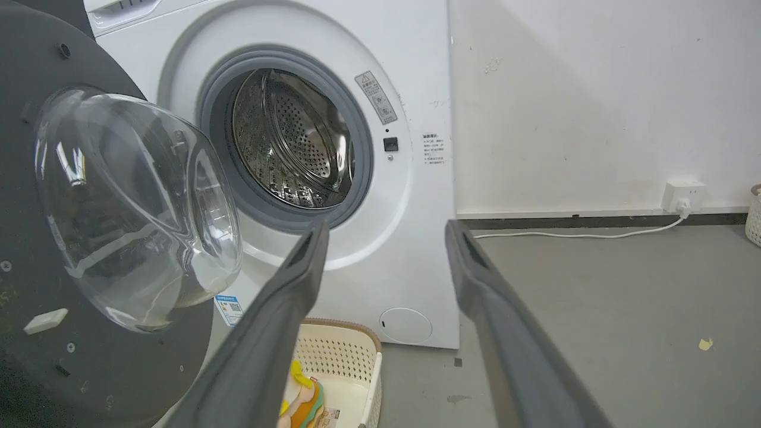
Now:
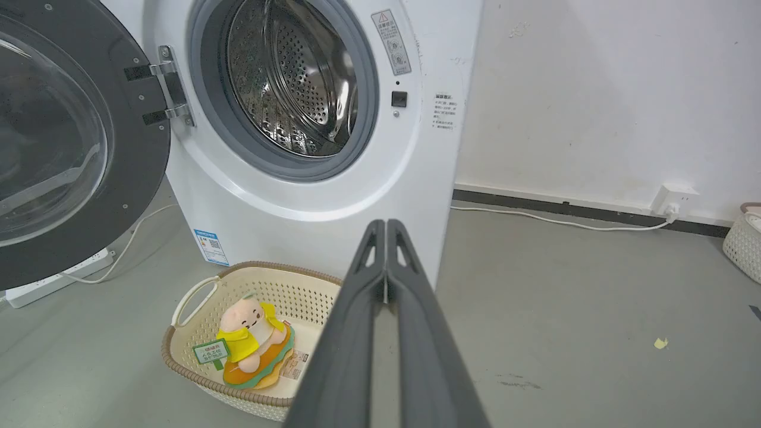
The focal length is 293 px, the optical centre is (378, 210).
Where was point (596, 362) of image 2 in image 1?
[641, 376]
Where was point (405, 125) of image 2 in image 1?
[400, 166]
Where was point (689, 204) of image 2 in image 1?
[698, 196]
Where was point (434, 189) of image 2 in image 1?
[437, 221]
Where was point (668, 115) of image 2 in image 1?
[654, 116]
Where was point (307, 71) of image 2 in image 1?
[305, 132]
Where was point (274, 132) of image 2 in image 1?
[282, 191]
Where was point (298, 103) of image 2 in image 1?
[301, 161]
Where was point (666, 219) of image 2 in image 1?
[679, 215]
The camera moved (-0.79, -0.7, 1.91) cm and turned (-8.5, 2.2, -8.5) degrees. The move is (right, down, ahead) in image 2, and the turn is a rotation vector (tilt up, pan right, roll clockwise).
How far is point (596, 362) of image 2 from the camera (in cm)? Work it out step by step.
Same point in image 1: (641, 376)
Lens distortion: too large to triangulate
Estimated depth: about 57.6 cm
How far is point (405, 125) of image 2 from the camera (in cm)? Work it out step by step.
Same point in image 1: (400, 166)
Lens distortion: small
With the camera's turn undone = (400, 166) rotated by (8.5, -2.2, 8.5) degrees = (399, 124)
Disparity in x = 399 - 405 = -6 px, too small to triangulate
Estimated depth: about 44.2 cm
